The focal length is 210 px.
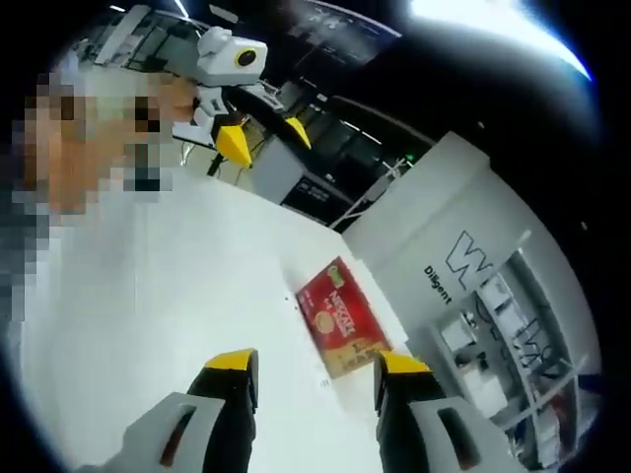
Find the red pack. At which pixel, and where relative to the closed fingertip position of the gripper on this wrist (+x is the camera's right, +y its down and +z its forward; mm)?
(338, 317), offset (39, 82, 314)

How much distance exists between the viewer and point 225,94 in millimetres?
173

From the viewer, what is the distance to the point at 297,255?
692mm

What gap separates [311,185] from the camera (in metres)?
2.266

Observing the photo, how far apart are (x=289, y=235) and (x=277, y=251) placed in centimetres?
14.4

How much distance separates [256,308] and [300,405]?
0.218 metres

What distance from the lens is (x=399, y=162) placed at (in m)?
2.171

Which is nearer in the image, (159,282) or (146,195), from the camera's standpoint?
(159,282)

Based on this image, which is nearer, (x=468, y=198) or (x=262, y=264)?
(x=262, y=264)

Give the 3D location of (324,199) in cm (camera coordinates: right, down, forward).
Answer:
(11.5, -67.9, 251.1)

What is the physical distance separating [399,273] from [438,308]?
69.1cm

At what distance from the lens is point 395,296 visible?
8.303 ft

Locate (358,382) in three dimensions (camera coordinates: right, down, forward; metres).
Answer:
(0.111, 0.332, 0.463)

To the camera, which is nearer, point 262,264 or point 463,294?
point 262,264

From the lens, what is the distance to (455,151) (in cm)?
198.6

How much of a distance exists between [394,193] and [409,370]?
107.61 inches

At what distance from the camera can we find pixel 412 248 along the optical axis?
2490mm

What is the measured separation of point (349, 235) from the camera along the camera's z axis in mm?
2838
